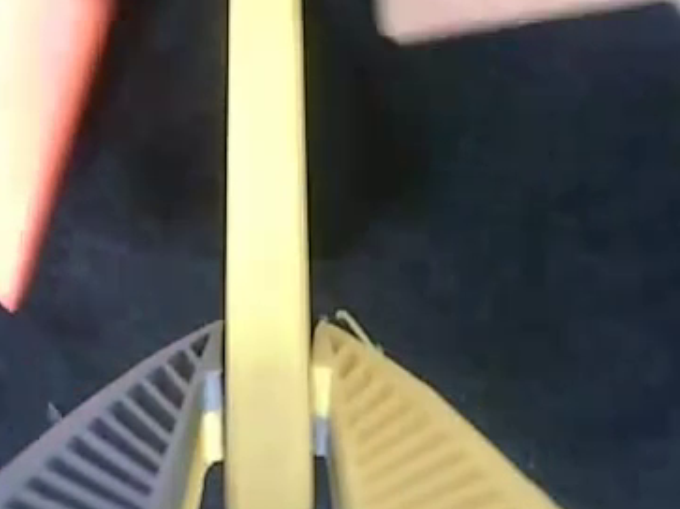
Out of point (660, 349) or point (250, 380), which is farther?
point (660, 349)

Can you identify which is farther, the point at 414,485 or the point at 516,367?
the point at 516,367

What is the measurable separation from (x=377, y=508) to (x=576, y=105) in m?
0.06

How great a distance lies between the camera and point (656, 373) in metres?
0.14

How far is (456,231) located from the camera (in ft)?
0.41

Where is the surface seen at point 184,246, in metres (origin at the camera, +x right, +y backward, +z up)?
(-0.022, -0.122, 0.001)

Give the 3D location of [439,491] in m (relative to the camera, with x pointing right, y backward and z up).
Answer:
(0.011, -0.095, -0.026)

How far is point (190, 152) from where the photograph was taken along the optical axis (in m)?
0.12

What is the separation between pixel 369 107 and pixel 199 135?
0.92 inches

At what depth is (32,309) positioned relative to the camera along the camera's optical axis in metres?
0.12

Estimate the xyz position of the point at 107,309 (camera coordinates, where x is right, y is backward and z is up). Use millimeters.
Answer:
(-35, -126, -8)

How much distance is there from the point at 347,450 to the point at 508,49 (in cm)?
5.5

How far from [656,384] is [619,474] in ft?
0.06

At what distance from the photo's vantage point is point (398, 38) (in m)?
0.11

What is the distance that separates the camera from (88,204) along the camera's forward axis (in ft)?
0.39

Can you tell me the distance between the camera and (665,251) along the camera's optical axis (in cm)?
12.9

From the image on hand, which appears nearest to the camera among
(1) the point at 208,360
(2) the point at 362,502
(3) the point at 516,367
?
(2) the point at 362,502

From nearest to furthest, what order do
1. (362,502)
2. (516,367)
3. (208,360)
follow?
(362,502)
(208,360)
(516,367)

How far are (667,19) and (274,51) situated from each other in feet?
0.17

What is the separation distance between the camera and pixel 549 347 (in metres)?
0.14

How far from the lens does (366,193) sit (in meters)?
0.12

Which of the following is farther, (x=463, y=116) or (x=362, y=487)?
(x=463, y=116)

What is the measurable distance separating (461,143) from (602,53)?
21 mm
